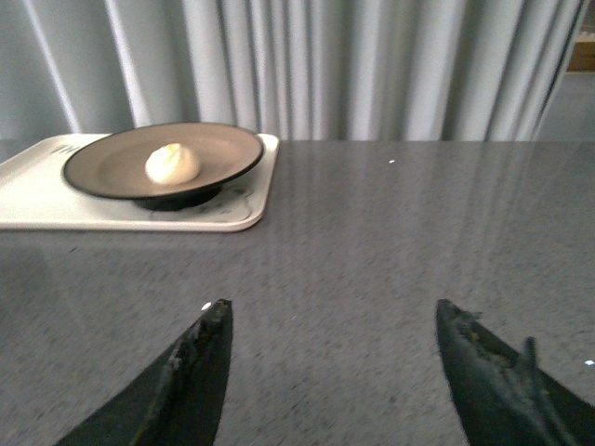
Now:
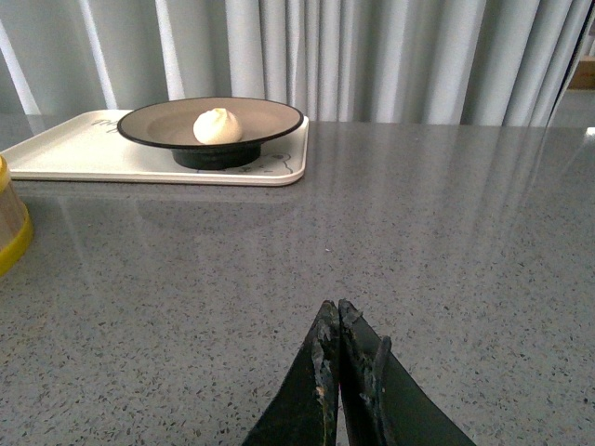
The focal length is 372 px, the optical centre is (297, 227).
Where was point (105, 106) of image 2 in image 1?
[69, 129]
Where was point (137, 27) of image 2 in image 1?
[94, 46]
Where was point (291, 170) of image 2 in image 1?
[250, 210]
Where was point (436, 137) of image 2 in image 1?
[413, 159]
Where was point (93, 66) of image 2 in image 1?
[52, 88]
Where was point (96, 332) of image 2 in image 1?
out of view
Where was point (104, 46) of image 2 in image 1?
[60, 69]
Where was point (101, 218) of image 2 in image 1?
[39, 280]
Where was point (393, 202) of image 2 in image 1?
[355, 248]
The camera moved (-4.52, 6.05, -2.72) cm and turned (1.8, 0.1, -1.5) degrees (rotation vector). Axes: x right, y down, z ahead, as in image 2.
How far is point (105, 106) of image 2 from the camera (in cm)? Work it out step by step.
In image 1: (69, 129)
Lens distortion: small
With the camera's turn undone = (69, 129) rotated by (-1.8, -0.1, 1.5) degrees = (72, 135)
Disparity in x = 72 - 105 = -33 px
Pixels from centre = 72 - 297 = -225 px
Depth = (focal length * move right - pixels from centre * move ahead) / disparity = (372 * (-4.52) - (-225) * (-2.72)) / (-33) = (-1681.44 - 612) / (-33) = -2293.44 / (-33) = 69.5 cm
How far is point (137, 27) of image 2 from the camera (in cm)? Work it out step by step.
In image 1: (94, 46)
Lens distortion: small
With the camera's turn undone = (94, 46) rotated by (-1.8, -0.1, 1.5) degrees = (101, 55)
Disparity in x = 101 - 137 = -36 px
Pixels from centre = 101 - 297 = -196 px
Depth = (focal length * move right - pixels from centre * move ahead) / disparity = (372 * (-4.52) - (-196) * (-2.72)) / (-36) = (-1681.44 - 533.12) / (-36) = -2214.56 / (-36) = 61.5 cm
